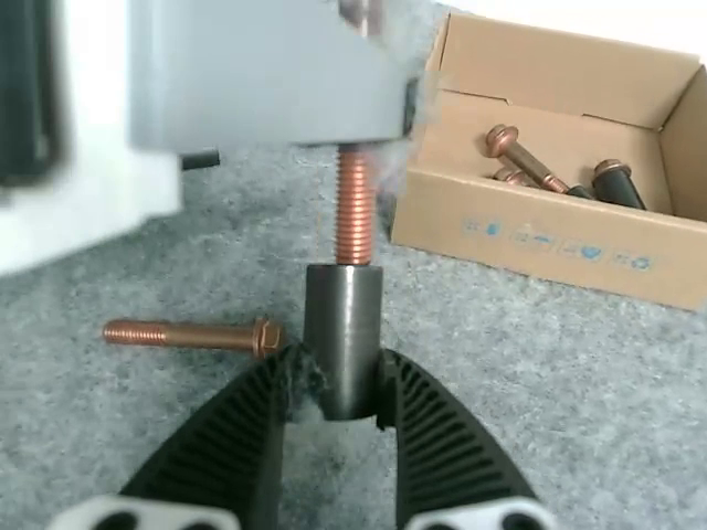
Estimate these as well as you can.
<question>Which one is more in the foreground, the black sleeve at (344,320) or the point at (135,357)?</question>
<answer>the black sleeve at (344,320)</answer>
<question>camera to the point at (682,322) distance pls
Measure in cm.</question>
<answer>23.0 centimeters</answer>
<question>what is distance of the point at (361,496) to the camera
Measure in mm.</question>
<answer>173 millimeters</answer>
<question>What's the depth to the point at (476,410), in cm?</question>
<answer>19.6 centimeters</answer>
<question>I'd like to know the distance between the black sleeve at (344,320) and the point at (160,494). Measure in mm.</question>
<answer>53 millimeters</answer>
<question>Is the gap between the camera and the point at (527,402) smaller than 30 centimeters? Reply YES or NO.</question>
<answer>YES</answer>
